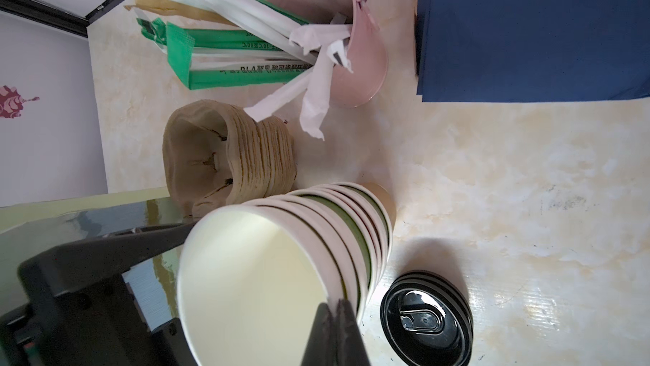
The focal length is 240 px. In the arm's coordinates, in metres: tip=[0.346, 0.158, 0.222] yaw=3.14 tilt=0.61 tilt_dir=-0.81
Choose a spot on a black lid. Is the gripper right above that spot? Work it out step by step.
Black lid: pixel (426, 319)
Where the gripper would land: (360, 287)
Error right in the picture ≈ 0.018 m
Error up in the picture ≈ -0.096 m
Picture right, in the arm's axes = (cos(yaw), sin(yaw)) = (cos(3.14), sin(3.14)) = (-1.000, 0.002)
Picture up, in the arm's axes = (-sin(yaw), cos(yaw)) = (-0.002, -1.000)
Move = error right × picture right + error up × picture up = 0.018 × (-1.000, 0.002) + (-0.096) × (-0.002, -1.000) = (-0.018, 0.096) m
New position = tip + move = (0.346, 0.158) + (-0.018, 0.096) = (0.328, 0.254) m
Distance to move = √((-0.018)² + 0.096²) = 0.098 m
Lined up (within 0.02 m)? 0.098 ≥ 0.02, so no
